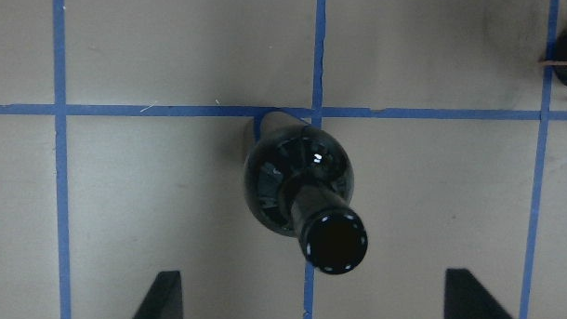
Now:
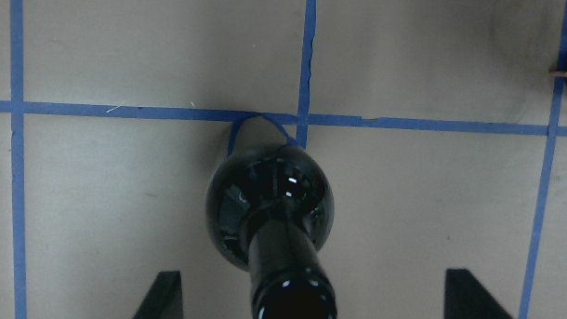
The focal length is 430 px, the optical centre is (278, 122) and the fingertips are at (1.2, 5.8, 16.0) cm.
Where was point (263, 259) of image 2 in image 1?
[303, 208]
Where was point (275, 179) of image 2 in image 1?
[303, 154]
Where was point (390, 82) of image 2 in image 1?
[395, 76]
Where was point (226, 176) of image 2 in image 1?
[259, 155]
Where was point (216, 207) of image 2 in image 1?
[253, 183]
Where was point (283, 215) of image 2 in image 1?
[314, 180]
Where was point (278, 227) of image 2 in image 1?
[312, 187]
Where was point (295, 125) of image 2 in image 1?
[310, 117]
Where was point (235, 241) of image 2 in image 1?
[274, 207]
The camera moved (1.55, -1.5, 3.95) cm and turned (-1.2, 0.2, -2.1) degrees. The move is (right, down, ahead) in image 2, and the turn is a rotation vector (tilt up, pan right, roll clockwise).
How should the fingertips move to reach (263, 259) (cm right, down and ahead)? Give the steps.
Match in image 1: (303, 208)
Lens distortion: small
Corrected for the turn = (303, 208) rotated by (1.2, -0.2, 2.1) degrees = (298, 199)
Parallax in y = 199 - 259 = -60 px
Pixels from centre = 199 - 122 = 77 px
Depth = (focal length * move down - pixels from centre * move ahead) / parallax = (430 * (-1.5) - 77 * 3.95) / (-60) = (-645 - 304.15) / (-60) = -949.15 / (-60) = 15.8 cm
Right of the camera = (x - centre x) * depth / focal length = (263 - 278) * 15.8 / 430 = -0.6 cm
Down from the camera = (y - centre y) * depth / focal length = (259 - 122) * 15.8 / 430 = 5.0 cm
Offset = (right, down, depth) - fingertips = (-0.6, 5.0, 15.8) - (1.2, 5.8, 16.0) = (-1.8, -0.8, -0.2) cm
Would the fingertips close on that exact spot? yes
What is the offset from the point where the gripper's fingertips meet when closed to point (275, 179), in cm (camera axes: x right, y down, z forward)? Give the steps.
Match in image 1: (303, 154)
Lens distortion: small
Corrected for the turn = (303, 154) rotated by (1.2, -0.2, 2.1) degrees = (300, 146)
Parallax in y = 146 - 179 = -33 px
Pixels from centre = 146 - 122 = 24 px
Depth = (focal length * move down - pixels from centre * move ahead) / parallax = (430 * (-1.5) - 24 * 3.95) / (-33) = (-645 - 94.8) / (-33) = -739.8 / (-33) = 22.4 cm
Right of the camera = (x - centre x) * depth / focal length = (275 - 278) * 22.4 / 430 = -0.2 cm
Down from the camera = (y - centre y) * depth / focal length = (179 - 122) * 22.4 / 430 = 3.0 cm
Offset = (right, down, depth) - fingertips = (-0.2, 3.0, 22.4) - (1.2, 5.8, 16.0) = (-1.4, -2.8, 6.4) cm
Would the fingertips close on that exact spot? no
